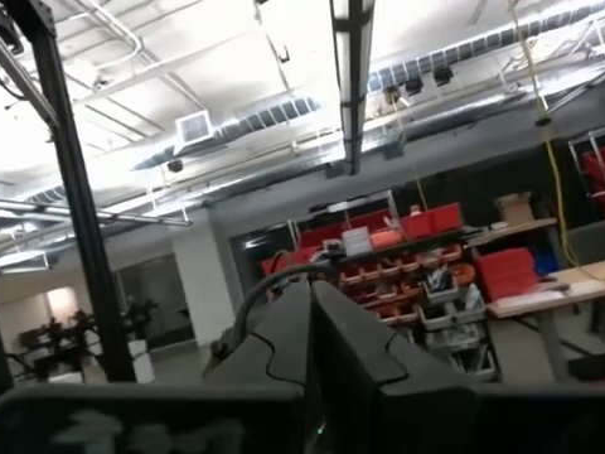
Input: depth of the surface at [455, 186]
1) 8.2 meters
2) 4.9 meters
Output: 2
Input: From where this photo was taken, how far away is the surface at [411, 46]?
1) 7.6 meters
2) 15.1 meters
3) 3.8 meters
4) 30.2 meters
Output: 3
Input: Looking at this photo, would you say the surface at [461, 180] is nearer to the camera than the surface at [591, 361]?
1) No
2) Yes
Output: 1
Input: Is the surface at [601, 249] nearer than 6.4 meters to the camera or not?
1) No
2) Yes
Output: 2
